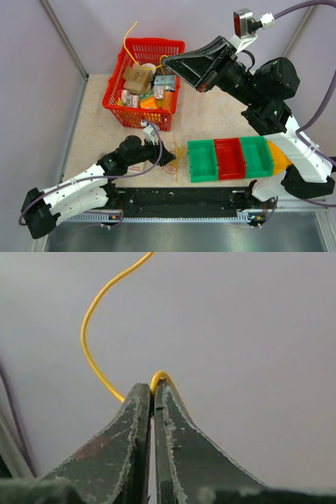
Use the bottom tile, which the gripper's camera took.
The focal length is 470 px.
Q: I want to know how far pixel (286, 401) is from the camera.
a. 138.7 centimetres
b. 76.0 centimetres
A: b. 76.0 centimetres
Q: Depth of pixel (197, 412) from the viewer?
a. 77.7 centimetres
b. 36.0 centimetres
A: a. 77.7 centimetres
Q: the depth at pixel (127, 312)?
a. 105.8 centimetres
b. 73.1 centimetres
A: b. 73.1 centimetres
Q: If I'm looking through this camera, how far away is pixel (198, 252)?
a. 69.3 centimetres
b. 45.7 centimetres
c. 159.6 centimetres
d. 105.2 centimetres
A: a. 69.3 centimetres
